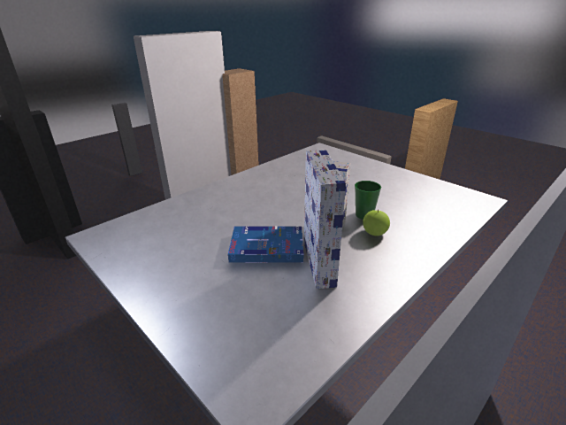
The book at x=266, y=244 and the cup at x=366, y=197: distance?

approximately 13.7 in

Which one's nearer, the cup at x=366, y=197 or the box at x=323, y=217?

the box

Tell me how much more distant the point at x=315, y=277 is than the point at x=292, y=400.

approximately 9.7 in

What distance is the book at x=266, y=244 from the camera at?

approximately 39.1 in

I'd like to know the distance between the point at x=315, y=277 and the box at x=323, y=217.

approximately 7.1 in

